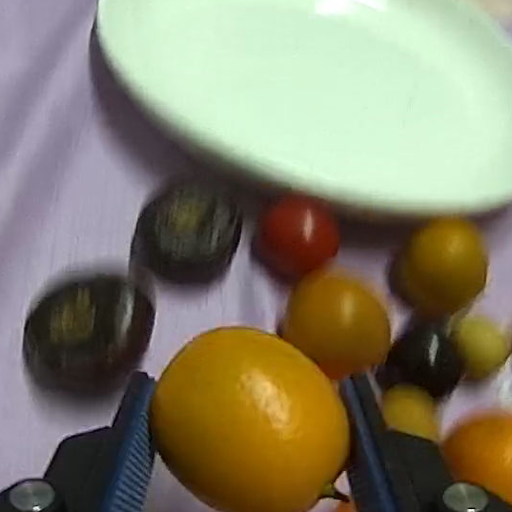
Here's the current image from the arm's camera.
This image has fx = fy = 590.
Input: If this photo were cropped to just its left half, would most of the dark fruit @ x=423, y=357 survive the crop?
Output: No
Input: Using a heat-style depth colormap where near is light and far is dark, would the small orange fruit @ x=248, y=421 or the dark fruit @ x=423, y=357 be the lighter patch? Answer the dark fruit @ x=423, y=357 or the small orange fruit @ x=248, y=421.
Output: The small orange fruit
